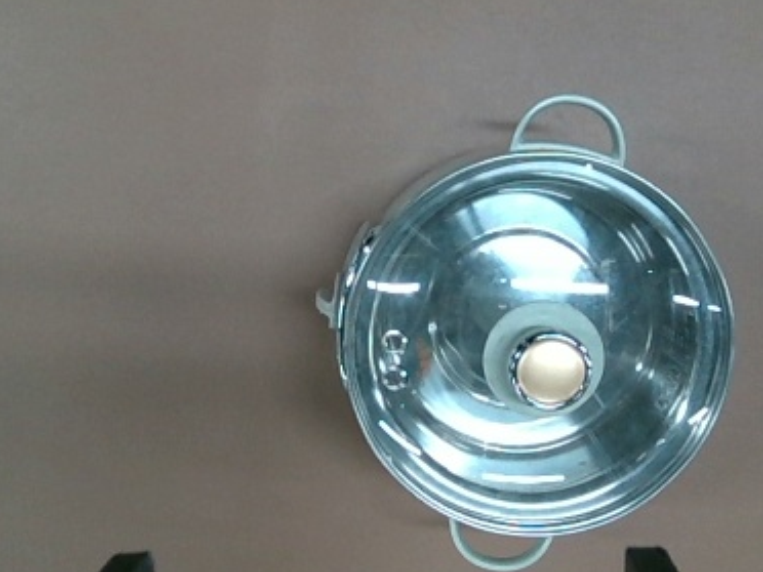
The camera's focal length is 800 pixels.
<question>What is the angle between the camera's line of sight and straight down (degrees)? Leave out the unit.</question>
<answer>9</answer>
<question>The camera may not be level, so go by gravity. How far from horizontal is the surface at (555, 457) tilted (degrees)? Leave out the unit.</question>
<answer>47</answer>
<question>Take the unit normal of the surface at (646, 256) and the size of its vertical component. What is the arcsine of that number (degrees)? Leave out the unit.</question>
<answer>47</answer>
